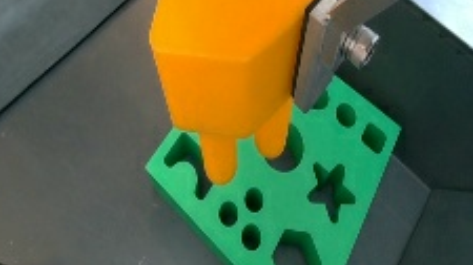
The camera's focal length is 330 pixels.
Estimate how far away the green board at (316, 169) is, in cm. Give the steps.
Actual span ≈ 24.0 cm
Edges: (221, 256), (379, 114)
Span in pixels = √((379 - 221)² + (256 - 114)²) = 212 px
Depth = focal length × actual span / span in pixels = 330 × 24.0 / 212 = 37.4 cm
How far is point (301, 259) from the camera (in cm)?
39.8
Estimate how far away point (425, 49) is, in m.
0.378
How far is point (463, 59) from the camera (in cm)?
35.3
